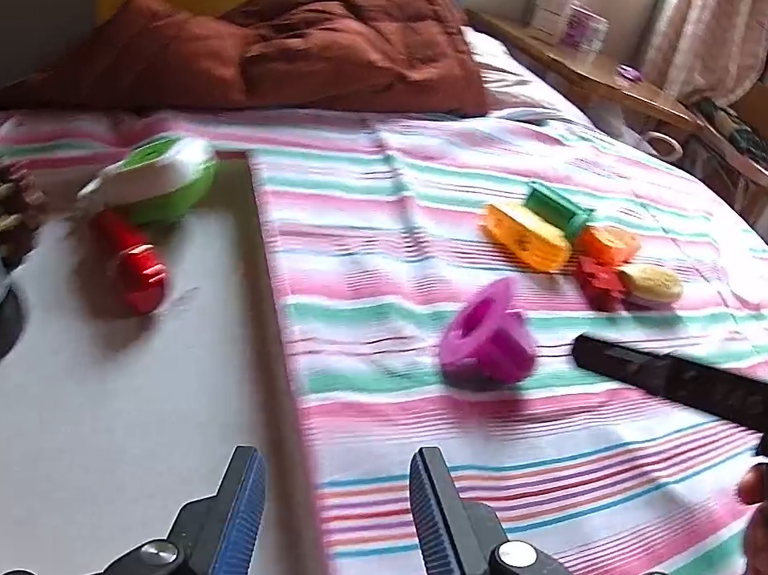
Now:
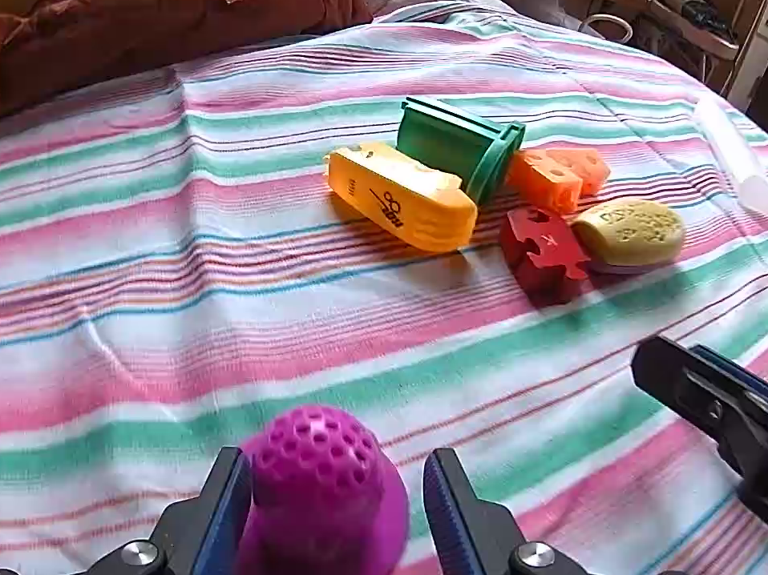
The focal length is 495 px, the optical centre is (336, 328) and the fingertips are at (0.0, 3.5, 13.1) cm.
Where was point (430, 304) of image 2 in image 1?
[538, 294]
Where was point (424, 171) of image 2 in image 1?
[543, 223]
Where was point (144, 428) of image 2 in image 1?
[406, 310]
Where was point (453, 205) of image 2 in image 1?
[560, 245]
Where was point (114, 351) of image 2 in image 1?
[382, 271]
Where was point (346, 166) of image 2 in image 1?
[497, 212]
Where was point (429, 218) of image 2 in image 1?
[544, 249]
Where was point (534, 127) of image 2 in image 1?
[597, 213]
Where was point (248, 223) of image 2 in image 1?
[439, 229]
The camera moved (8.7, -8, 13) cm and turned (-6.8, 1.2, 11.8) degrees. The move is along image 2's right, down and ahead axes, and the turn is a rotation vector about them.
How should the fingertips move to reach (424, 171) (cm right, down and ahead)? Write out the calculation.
In image 1: (543, 223)
Lens distortion: too large to triangulate
Depth by eye ≈ 20.5 cm
Right of the camera ≈ 3.8 cm
Down from the camera ≈ -6.8 cm
Offset = (right, down, depth) - fingertips = (3.8, -6.8, 20.5) - (0.0, 3.5, 13.1) = (3.8, -10.3, 7.4) cm
Would closing now pinch that exact spot? no
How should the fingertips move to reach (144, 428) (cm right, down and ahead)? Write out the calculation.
In image 1: (406, 310)
Lens distortion: small
With the camera's turn undone = (406, 310) rotated by (6.8, -1.2, -11.8) degrees = (385, 238)
Shift in x = 385 - 144 = 241 px
Pixels from centre = 385 - 336 = 49 px
Depth = (focal length * move right - pixels from centre * move ahead) / shift = (495 * 8.7 - 49 * 13) / 241 = (4306.5 - 637) / 241 = 3669.5 / 241 = 15.2 cm
Right of the camera ≈ -6.3 cm
Down from the camera ≈ 3.3 cm
Offset = (right, down, depth) - fingertips = (-6.3, 3.3, 15.2) - (0.0, 3.5, 13.1) = (-6.3, -0.2, 2.1) cm
Would closing now pinch that exact spot? no
